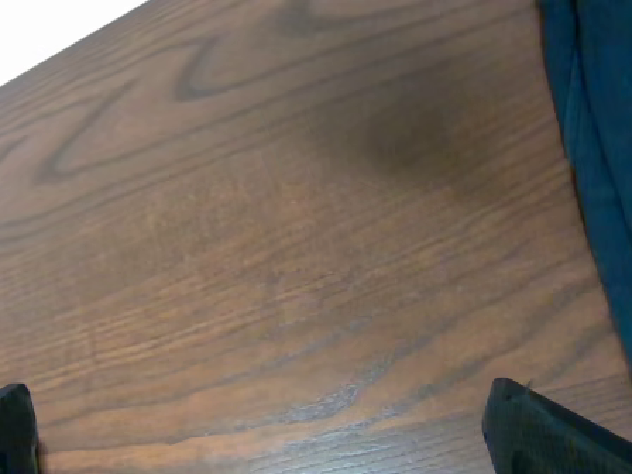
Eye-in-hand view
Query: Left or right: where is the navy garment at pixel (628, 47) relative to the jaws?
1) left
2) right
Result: 2)
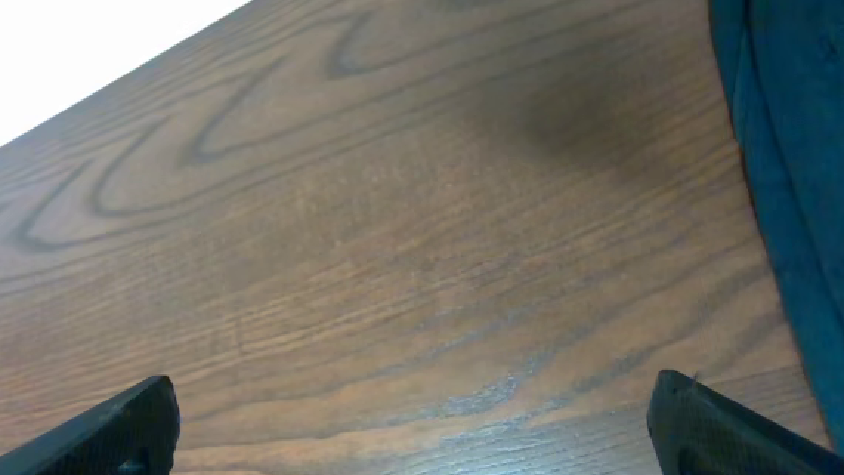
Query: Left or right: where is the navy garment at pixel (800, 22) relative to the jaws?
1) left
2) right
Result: 2)
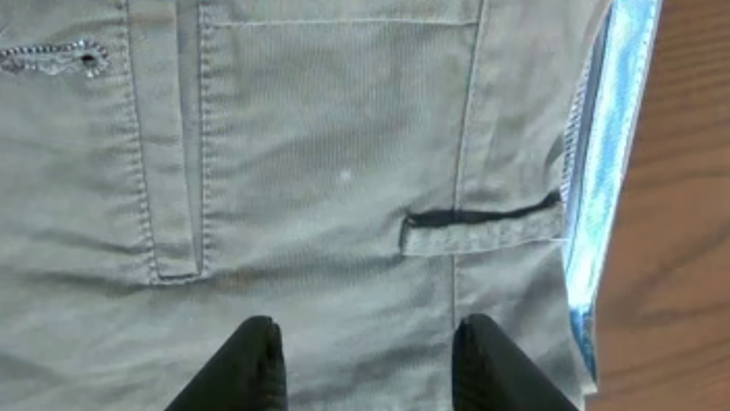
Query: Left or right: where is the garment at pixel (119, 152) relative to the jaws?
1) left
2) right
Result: 1)
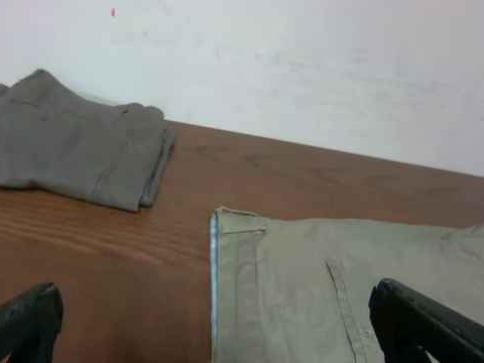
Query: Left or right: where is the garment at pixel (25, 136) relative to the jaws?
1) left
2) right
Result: 1)
